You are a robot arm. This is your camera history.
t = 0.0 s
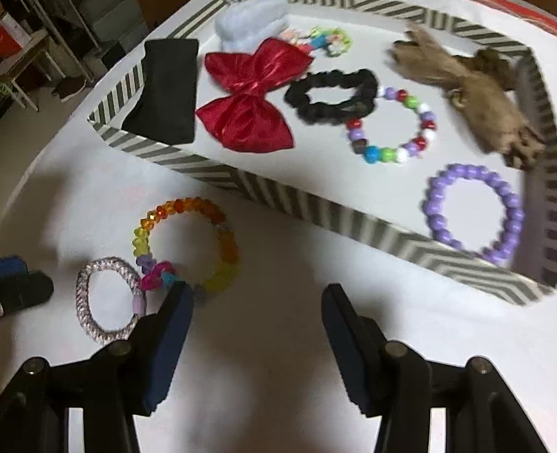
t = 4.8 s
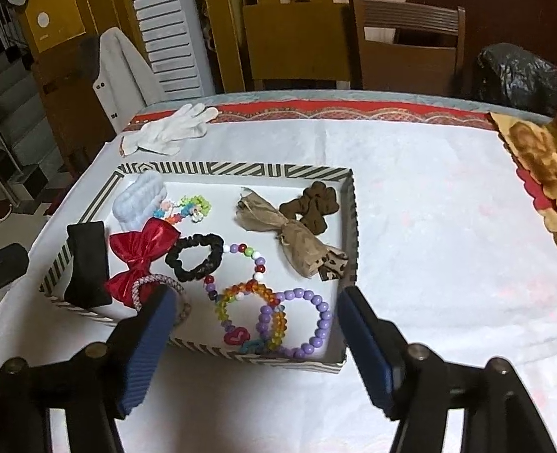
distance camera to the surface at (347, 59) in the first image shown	0.23 metres
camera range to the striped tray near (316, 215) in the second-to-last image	0.15 metres
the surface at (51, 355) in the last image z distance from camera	0.24 metres
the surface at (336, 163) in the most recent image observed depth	0.41 metres
